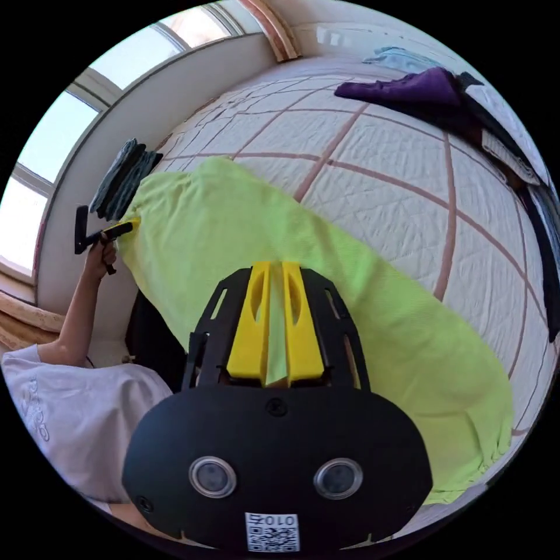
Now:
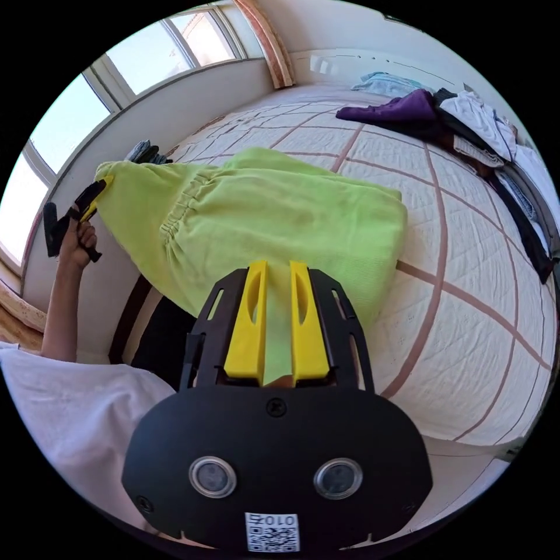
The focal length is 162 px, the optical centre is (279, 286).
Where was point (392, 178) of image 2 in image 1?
[387, 195]
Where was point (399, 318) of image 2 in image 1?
hidden
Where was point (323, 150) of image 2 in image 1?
[303, 147]
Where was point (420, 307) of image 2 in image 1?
hidden
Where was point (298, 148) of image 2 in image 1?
[274, 145]
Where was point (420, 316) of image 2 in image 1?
hidden
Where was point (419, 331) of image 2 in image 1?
hidden
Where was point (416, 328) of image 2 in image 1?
hidden
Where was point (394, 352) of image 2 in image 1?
hidden
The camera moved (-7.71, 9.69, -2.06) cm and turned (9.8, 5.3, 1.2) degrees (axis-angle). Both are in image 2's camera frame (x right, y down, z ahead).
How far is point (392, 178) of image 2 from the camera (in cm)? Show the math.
Same point in image 1: (387, 195)
Lens distortion: too large to triangulate
Depth by eye ≈ 19.0 cm
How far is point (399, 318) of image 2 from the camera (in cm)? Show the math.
Same point in image 1: hidden, so can't triangulate
Depth by eye ≈ 13.4 cm
